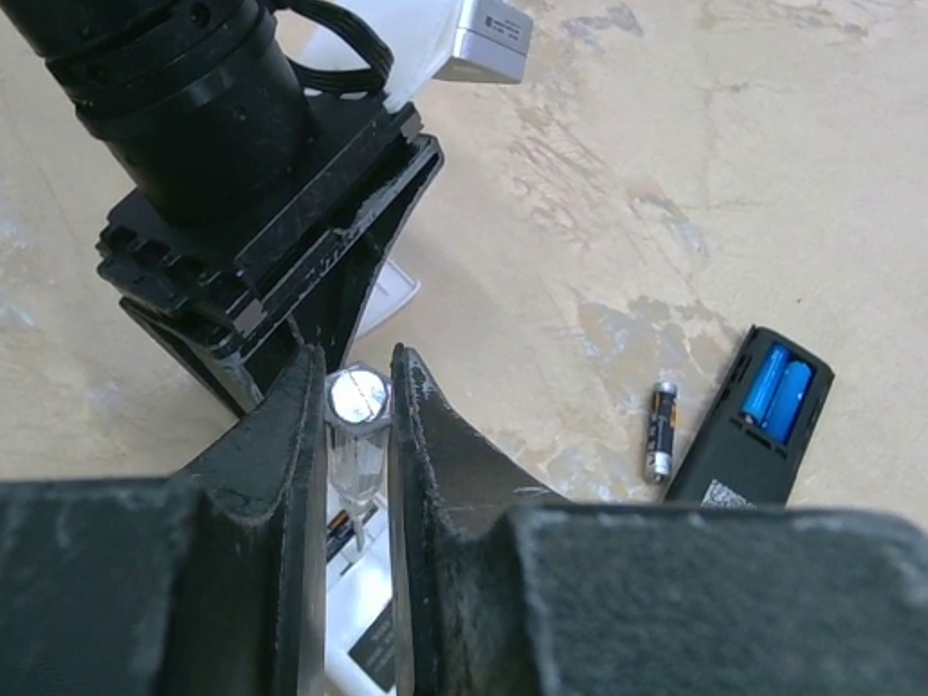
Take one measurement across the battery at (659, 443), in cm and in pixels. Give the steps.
True span ≈ 4.2 cm
Edge pixels: (657, 482), (664, 383)
Span in the image = √((664 - 657)² + (482 - 383)²) = 99 px
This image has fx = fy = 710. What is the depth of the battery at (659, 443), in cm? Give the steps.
Distance from the camera = focal length · true span / span in the image = 710 · 4.2 / 99 = 30.1 cm
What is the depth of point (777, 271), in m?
0.351
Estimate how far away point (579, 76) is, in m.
0.416
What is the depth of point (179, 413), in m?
0.278
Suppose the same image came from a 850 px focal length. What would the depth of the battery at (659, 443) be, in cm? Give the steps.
Distance from the camera = focal length · true span / span in the image = 850 · 4.2 / 99 = 36.1 cm
